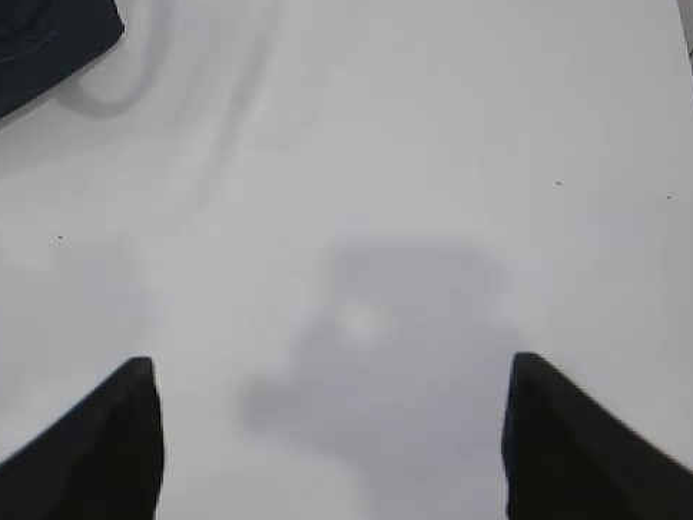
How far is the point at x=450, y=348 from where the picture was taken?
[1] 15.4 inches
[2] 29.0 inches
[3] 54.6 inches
[1] 15.4 inches
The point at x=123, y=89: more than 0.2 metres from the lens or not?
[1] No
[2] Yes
[2] Yes
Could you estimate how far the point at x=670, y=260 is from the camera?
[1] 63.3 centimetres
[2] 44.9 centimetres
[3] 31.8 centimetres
[2] 44.9 centimetres
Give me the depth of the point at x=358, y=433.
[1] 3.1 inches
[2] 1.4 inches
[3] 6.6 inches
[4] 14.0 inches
[4] 14.0 inches
